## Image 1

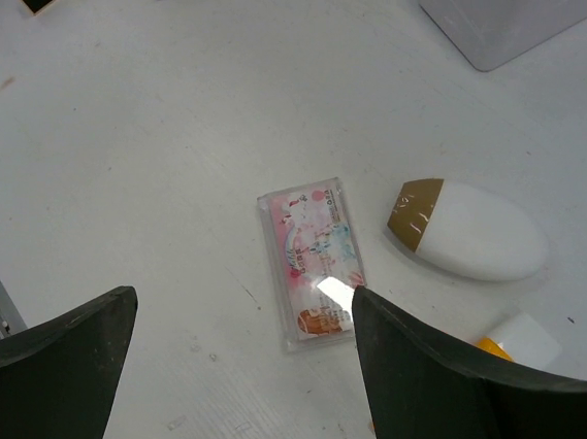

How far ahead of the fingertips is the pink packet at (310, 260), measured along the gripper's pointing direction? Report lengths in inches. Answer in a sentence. It's 3.7 in.
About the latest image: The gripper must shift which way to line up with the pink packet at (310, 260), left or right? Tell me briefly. Hmm, right.
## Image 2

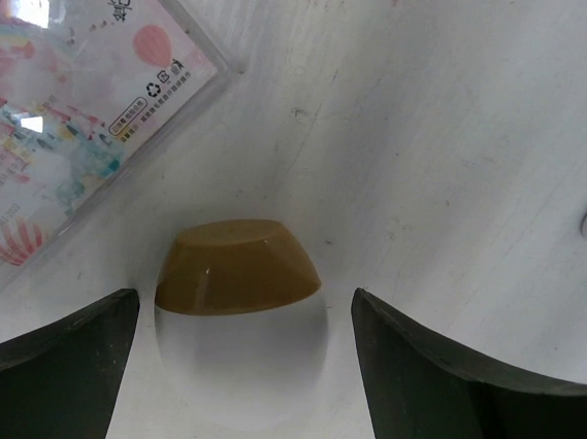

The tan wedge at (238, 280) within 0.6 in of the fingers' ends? No
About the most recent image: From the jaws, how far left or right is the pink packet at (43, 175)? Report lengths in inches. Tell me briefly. Looks like 2.1 in left.
